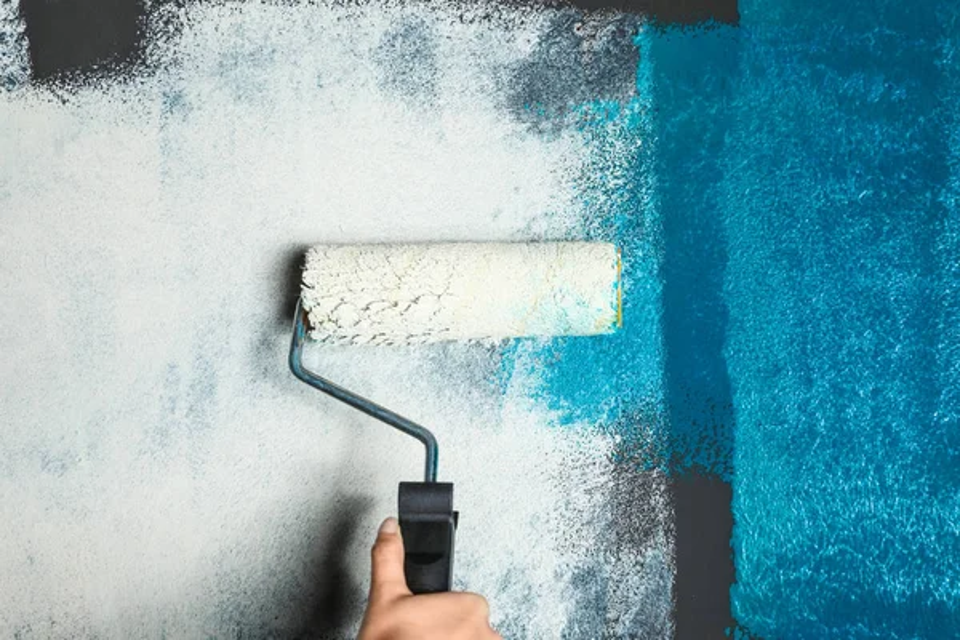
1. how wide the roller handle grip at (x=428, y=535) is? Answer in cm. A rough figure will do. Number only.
3
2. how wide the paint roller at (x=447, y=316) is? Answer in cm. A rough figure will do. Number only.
16
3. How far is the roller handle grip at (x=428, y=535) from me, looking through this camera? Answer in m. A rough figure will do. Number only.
0.64
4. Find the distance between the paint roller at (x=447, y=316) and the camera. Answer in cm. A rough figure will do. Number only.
66
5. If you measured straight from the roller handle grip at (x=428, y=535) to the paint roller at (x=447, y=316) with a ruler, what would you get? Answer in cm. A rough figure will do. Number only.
12
